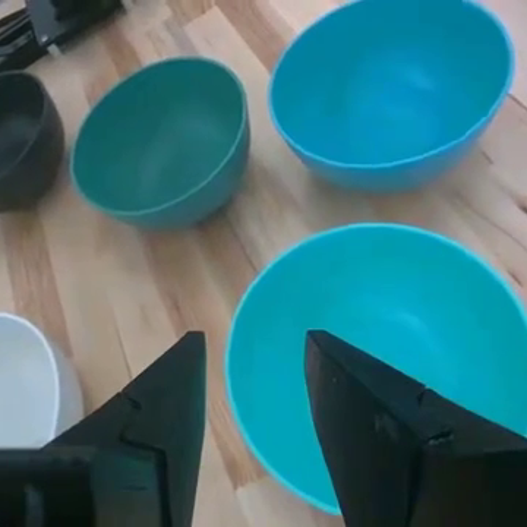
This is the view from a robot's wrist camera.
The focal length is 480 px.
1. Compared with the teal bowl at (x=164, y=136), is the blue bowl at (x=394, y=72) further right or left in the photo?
right
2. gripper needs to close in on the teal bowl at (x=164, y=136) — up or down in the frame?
up
